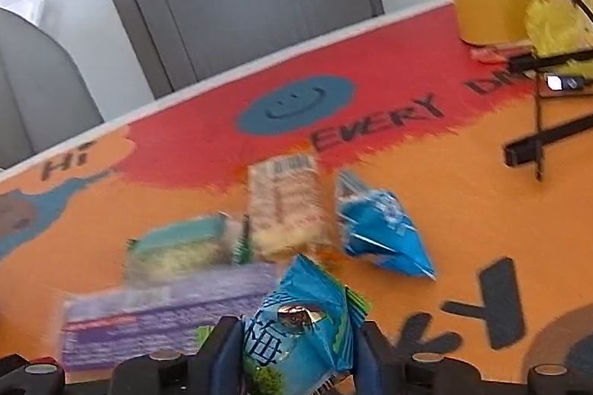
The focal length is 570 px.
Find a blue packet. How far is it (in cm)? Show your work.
Location: (375, 226)
Edge pixels: (370, 259), (398, 202)
Size in pixels = √((398 - 370)² + (259 - 202)²) = 64 px
Real size ≈ 2.7 cm
Depth = focal length × real size / size in pixels = 570 × 2.7 / 64 = 24.0 cm
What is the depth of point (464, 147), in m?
0.318
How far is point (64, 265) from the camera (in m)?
0.343
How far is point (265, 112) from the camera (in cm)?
43.8
